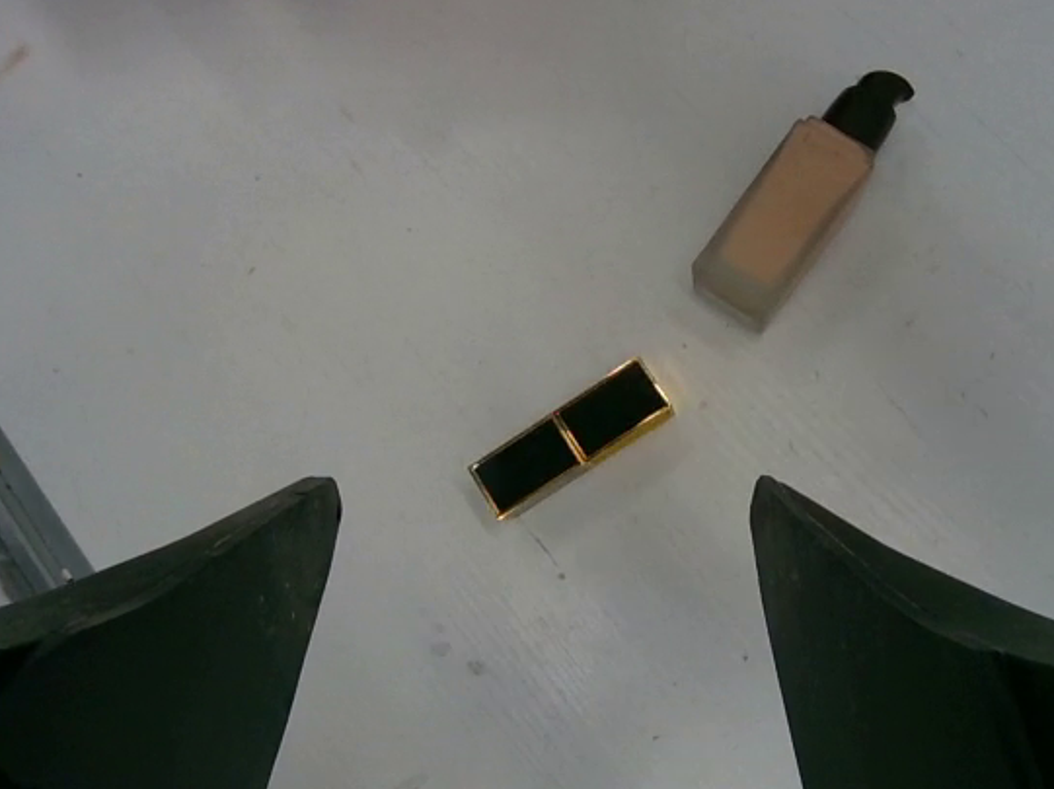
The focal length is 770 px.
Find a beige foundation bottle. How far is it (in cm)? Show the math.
Pixel: (790, 215)
Opposite edges: (723, 304), (891, 72)
Size in the image = sqrt((891 - 723)^2 + (304 - 72)^2) = 286 px
True size ≈ 10.0 cm
Depth = focal length * true size / size in the image = 770 * 10.0 / 286 = 26.9 cm
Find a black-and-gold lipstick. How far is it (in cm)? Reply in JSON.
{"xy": [571, 439], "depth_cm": 27.2}
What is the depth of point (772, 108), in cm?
29.5
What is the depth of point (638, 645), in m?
0.281
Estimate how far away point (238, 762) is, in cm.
10.6
